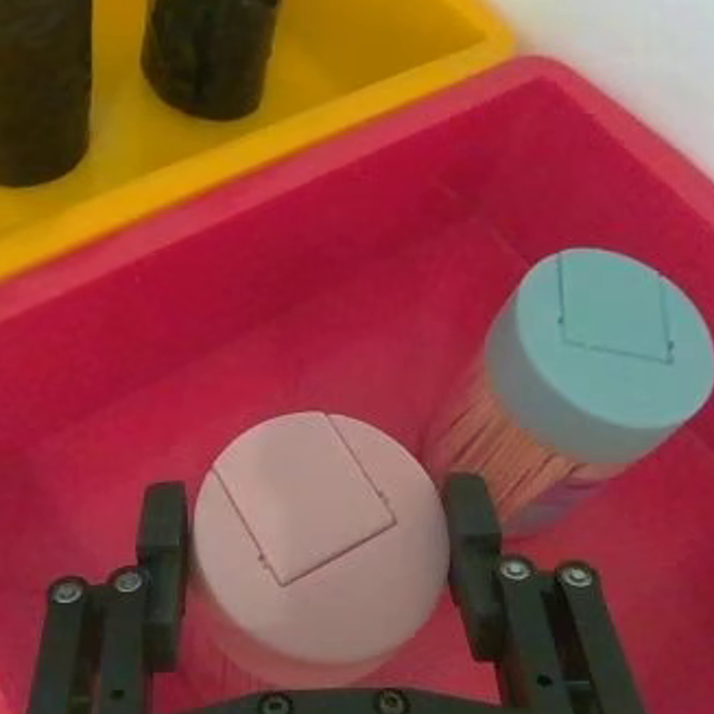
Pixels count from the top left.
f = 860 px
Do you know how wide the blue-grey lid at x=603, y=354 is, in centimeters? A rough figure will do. Just about 5 cm.
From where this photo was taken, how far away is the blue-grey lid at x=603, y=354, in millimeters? 191 mm from the camera.
